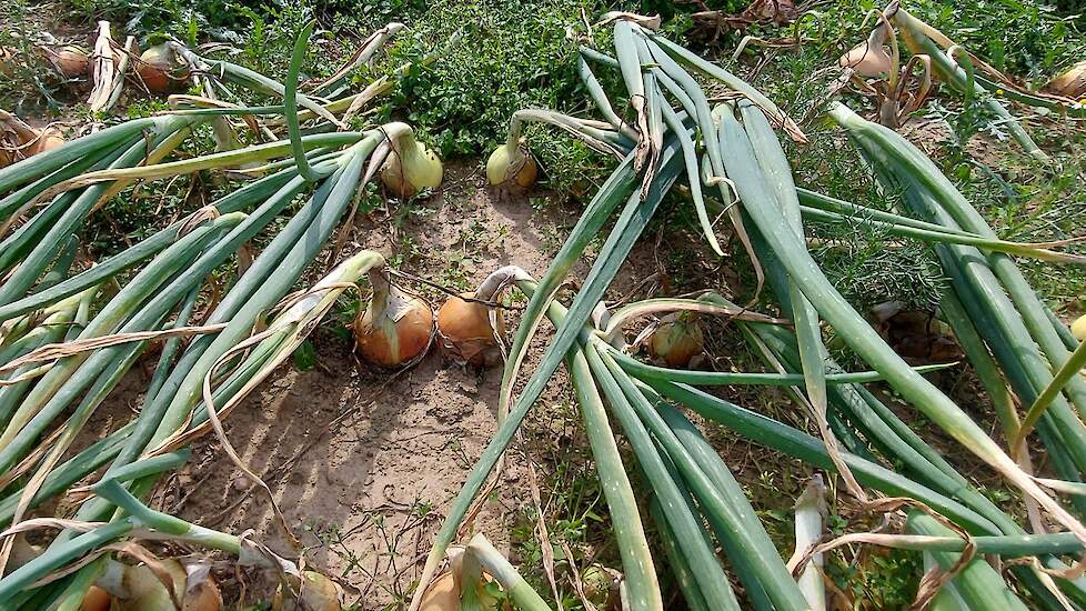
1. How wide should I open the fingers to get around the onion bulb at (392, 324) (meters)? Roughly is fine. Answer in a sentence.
The onion bulb at (392, 324) measures 0.08 m across.
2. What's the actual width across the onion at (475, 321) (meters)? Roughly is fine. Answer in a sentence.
Measured across, the onion at (475, 321) comes to 0.07 m.
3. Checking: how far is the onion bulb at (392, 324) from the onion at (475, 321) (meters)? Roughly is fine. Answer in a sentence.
Going straight from the onion bulb at (392, 324) to the onion at (475, 321) covers 0.08 m.
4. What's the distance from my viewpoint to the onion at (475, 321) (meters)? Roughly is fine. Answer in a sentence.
The range from the camera to the onion at (475, 321) is 0.88 m.
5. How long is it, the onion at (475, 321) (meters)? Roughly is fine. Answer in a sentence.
Taking its longest dimension, the onion at (475, 321) measures about 0.11 m.
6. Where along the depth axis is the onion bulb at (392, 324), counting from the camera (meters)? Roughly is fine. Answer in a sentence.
The onion bulb at (392, 324) sits 0.86 m from the camera.
